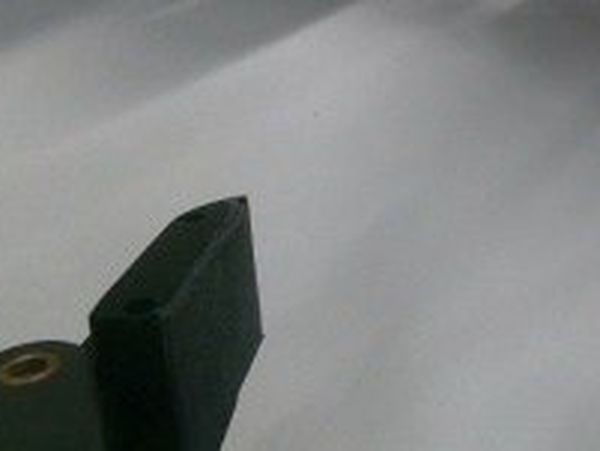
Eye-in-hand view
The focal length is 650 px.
[request] How much distance separates the camera from point x=374, y=34? [centimetres]
[reply] 22.9cm.
[request] So how far away from us is point x=243, y=61 in this picture? [centimetres]
[reply] 21.5cm.
[request] Ranking point x=550, y=204 and point x=258, y=446 by distance from the camera, which comes out farther?
[reply] Point x=550, y=204.
[request] Tell me the distance from the viewpoint to point x=64, y=16. [centimetres]
[reply] 21.5cm.
[request] What's the depth to point x=10, y=34? [centimetres]
[reply] 20.8cm.
